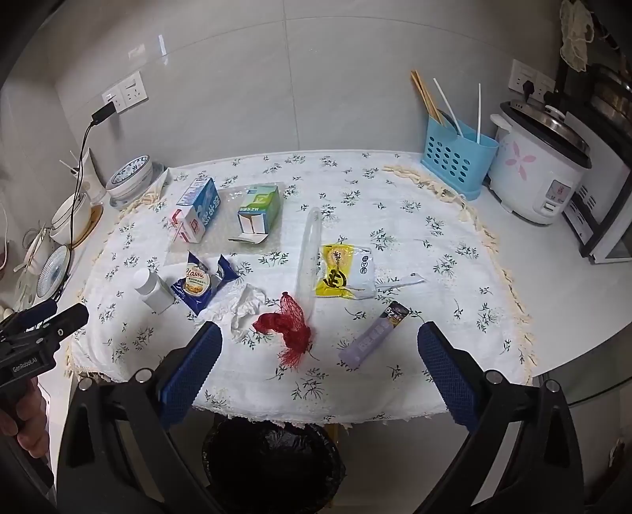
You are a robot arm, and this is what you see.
Could you estimate how far the spot at pixel (343, 109) is from the camera? A rough figure will do. Answer: 48 cm.
The spot at pixel (478, 282) nearer to the lens than the spot at pixel (163, 92)? Answer: Yes.
How far off is the spot at pixel (218, 402) from whoever took this picture? A rough figure will do. Answer: 25 cm.
